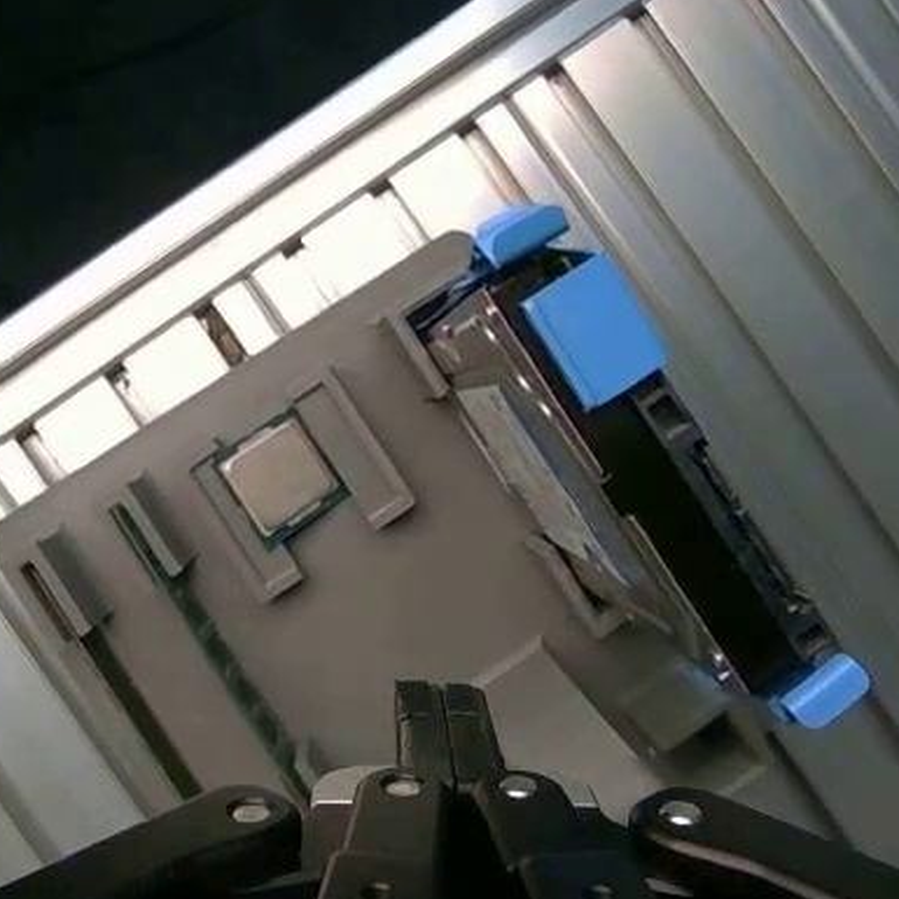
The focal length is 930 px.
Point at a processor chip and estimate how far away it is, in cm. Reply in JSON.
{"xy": [274, 472], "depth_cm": 32.3}
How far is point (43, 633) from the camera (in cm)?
30.9
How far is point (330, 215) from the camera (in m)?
0.346
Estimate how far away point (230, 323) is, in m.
0.342
